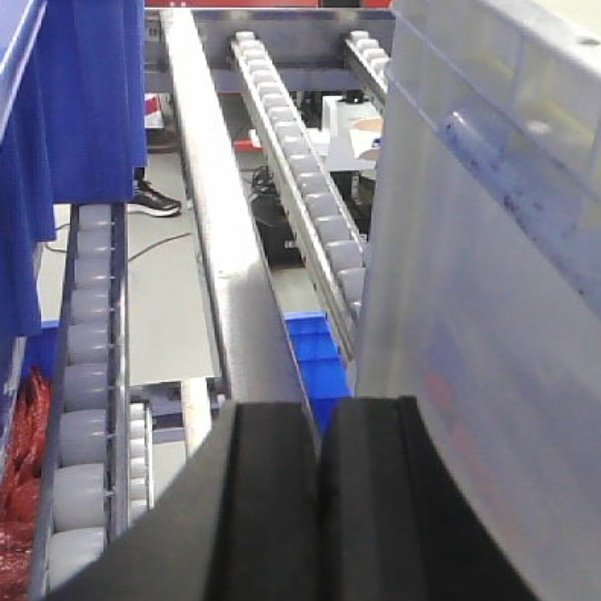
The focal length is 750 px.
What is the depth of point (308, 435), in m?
0.107
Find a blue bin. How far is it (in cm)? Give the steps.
Pixel: (89, 50)
Opposite edges: (41, 65), (141, 64)
Apparent size = sqrt((141 - 41)**2 + (65 - 64)**2) = 100 px
Physical size ~ 6.6 cm
Depth = focal length * physical size / apparent size = 750 * 6.6 / 100 = 49.5 cm
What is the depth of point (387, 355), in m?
0.352
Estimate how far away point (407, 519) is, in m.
0.085
